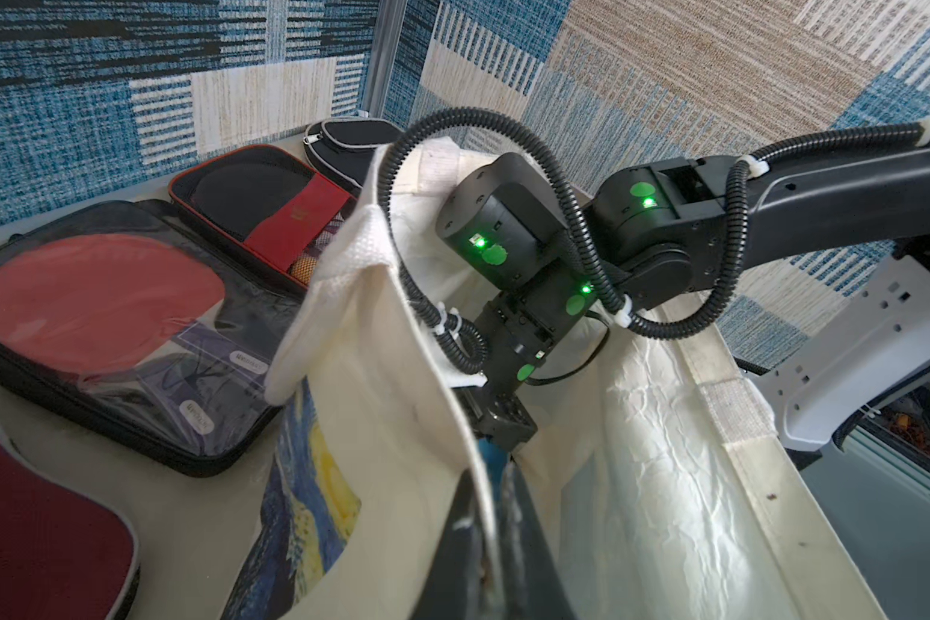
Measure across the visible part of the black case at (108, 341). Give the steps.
True size ≈ 22.3 cm
Edges: (70, 419), (176, 208)
Size in the image = √((176 - 70)² + (419 - 208)²) = 236 px
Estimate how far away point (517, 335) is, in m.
0.25
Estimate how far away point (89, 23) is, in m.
0.39
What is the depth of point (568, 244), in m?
0.22
